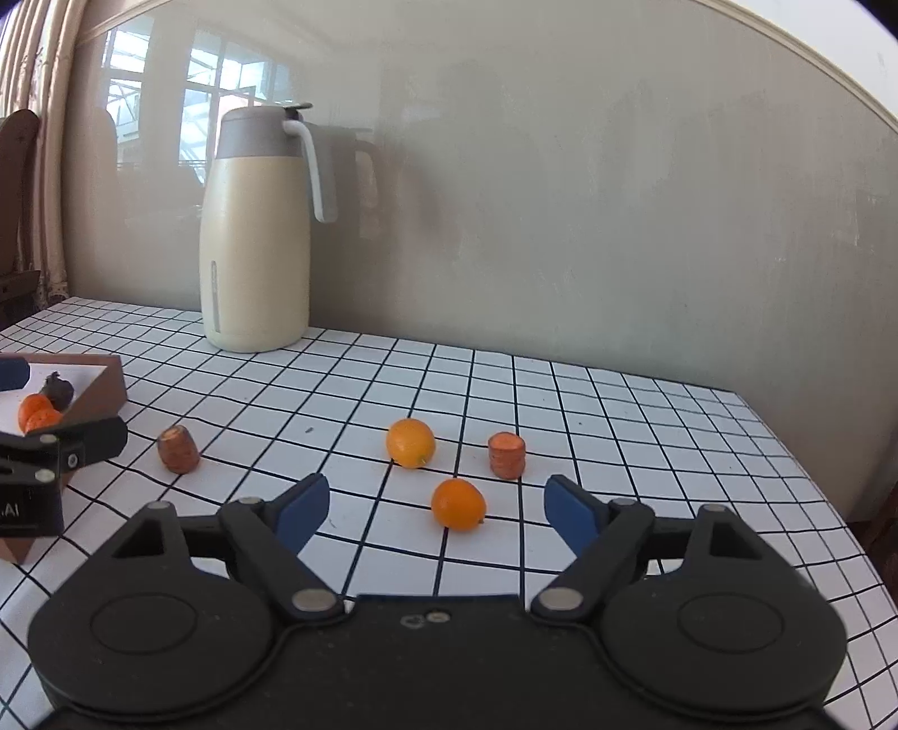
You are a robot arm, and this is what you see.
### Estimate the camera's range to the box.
274 millimeters.

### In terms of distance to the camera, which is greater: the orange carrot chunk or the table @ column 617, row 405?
The table.

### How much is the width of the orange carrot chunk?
26 millimeters.

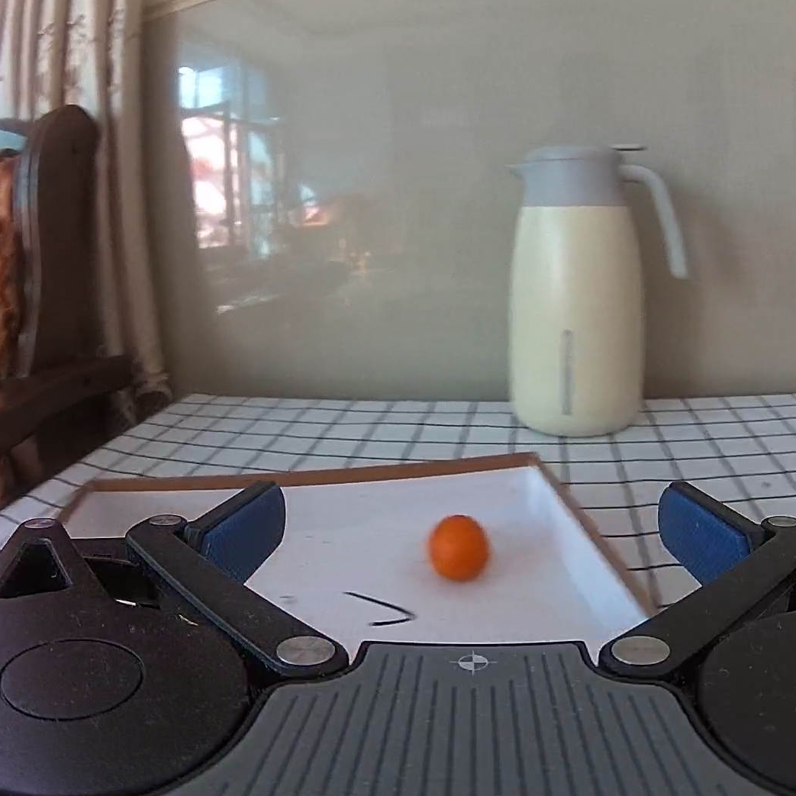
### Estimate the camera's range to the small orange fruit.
310 millimeters.

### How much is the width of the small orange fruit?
37 millimeters.

